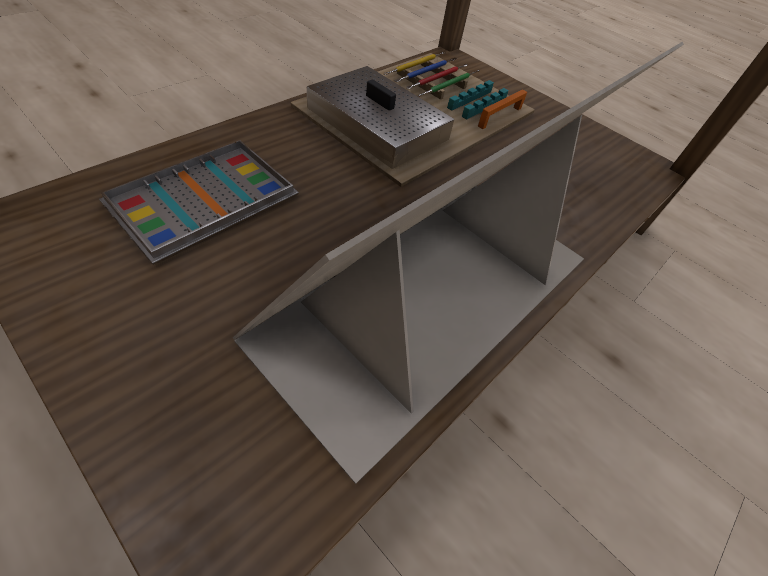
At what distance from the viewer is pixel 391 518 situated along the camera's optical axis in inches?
19.05

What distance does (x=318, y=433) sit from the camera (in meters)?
0.393

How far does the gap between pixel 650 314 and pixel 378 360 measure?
556 mm

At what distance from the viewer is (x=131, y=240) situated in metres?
0.511

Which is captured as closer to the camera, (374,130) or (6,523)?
(6,523)

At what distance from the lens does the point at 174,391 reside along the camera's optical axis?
405mm

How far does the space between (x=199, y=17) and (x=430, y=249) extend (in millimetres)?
1152

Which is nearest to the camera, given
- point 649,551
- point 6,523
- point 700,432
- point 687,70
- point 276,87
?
point 6,523

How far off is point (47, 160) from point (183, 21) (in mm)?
660

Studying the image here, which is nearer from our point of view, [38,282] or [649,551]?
[38,282]

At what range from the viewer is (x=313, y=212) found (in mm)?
576

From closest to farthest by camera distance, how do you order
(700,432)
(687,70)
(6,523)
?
(6,523) → (700,432) → (687,70)

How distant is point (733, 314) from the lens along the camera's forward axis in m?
0.739

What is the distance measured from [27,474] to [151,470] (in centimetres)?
23.3

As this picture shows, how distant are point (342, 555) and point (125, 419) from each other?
0.872 feet

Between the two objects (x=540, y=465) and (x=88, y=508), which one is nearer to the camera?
(x=88, y=508)

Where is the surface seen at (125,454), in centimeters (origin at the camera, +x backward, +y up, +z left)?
(-36.6, -14.5, 22.5)

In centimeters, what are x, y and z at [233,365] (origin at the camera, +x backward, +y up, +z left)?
(-42.7, -7.9, 15.3)

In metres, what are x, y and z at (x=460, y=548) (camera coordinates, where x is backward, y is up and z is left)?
(-0.473, -0.293, -0.086)

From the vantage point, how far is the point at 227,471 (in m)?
0.367

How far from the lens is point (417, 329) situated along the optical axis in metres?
0.475

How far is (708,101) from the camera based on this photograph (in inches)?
49.45

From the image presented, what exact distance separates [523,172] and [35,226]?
58.1 centimetres
